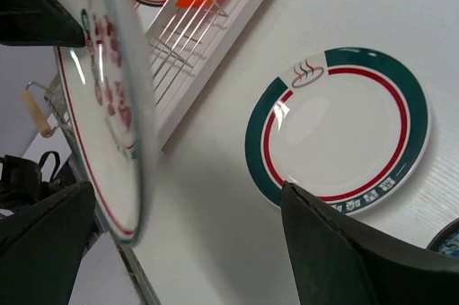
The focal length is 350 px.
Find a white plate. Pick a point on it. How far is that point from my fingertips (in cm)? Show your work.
Where the fingertips would meet: at (187, 189), depth ≈ 14.9 cm
White plate: at (339, 126), depth ≈ 37.9 cm
Ahead = object depth - fingertip depth = 37.9 - 14.9 = 23.0 cm
Right of the fingertips ≈ 15.4 cm
Down from the fingertips ≈ -4.1 cm
Straight-line distance = √(ahead² + right² + down²) = √(23.0² + 15.4² + (-4.1)²) = 28.0 cm
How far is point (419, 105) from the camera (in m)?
0.325
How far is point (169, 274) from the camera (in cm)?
46.4
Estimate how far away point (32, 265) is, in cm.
9.5
